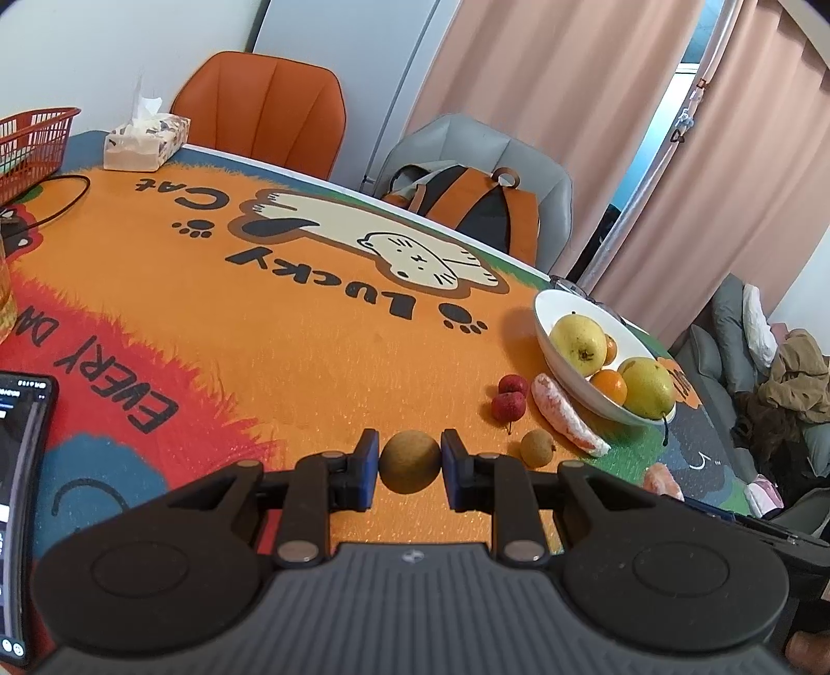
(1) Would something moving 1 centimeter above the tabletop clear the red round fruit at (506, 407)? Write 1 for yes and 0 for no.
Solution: 0
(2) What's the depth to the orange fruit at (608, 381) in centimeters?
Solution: 32.7 centimeters.
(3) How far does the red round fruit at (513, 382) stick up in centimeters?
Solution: 2.3 centimeters.
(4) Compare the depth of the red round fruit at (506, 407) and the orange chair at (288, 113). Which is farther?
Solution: The orange chair.
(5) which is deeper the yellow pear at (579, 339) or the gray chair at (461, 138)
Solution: The gray chair.
